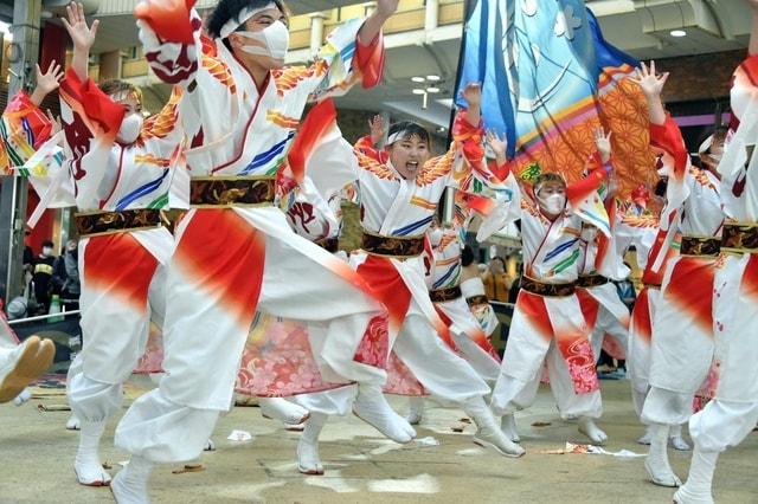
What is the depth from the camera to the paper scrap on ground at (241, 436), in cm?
523.0
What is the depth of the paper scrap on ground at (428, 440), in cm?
535.2
